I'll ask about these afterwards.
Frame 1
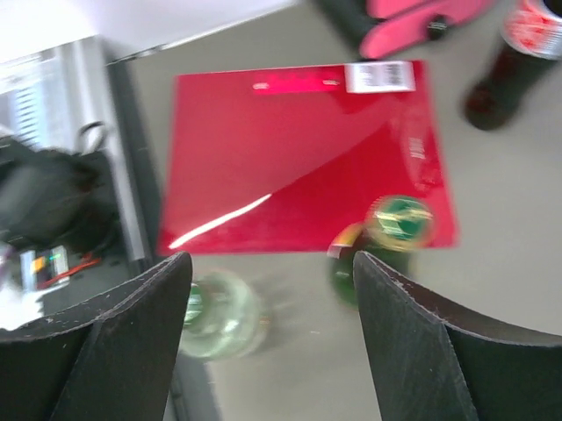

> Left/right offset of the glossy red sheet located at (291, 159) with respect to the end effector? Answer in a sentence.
To line the gripper up with the glossy red sheet located at (291, 159), it needs to move 1.6 cm right.
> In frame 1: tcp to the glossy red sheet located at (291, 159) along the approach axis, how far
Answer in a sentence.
Only counting the approach direction, the glossy red sheet located at (291, 159) is forward of the fingertip plane by 22.4 cm.
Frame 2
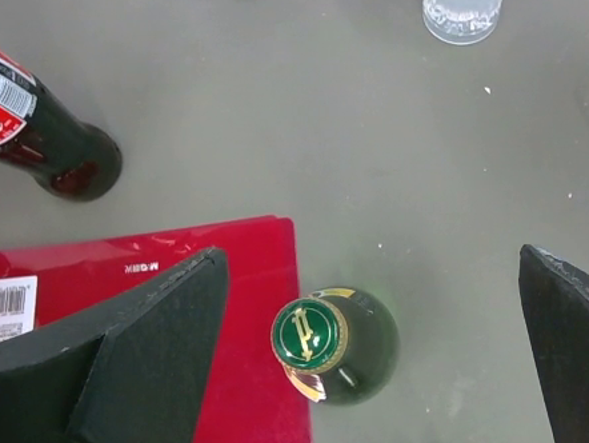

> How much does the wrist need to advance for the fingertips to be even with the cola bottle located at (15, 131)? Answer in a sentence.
For the fingertips to be even with the cola bottle located at (15, 131), the arm must advance 14.2 cm.
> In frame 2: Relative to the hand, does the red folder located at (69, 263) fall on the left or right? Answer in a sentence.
Compared with the jaws, the red folder located at (69, 263) is off to the left.
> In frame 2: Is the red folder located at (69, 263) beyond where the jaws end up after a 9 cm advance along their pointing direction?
Yes
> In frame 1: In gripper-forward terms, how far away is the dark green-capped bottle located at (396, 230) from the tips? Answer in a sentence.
The forward offset of the dark green-capped bottle located at (396, 230) from the gripper's fingertips along the tool axis is 2.3 cm.
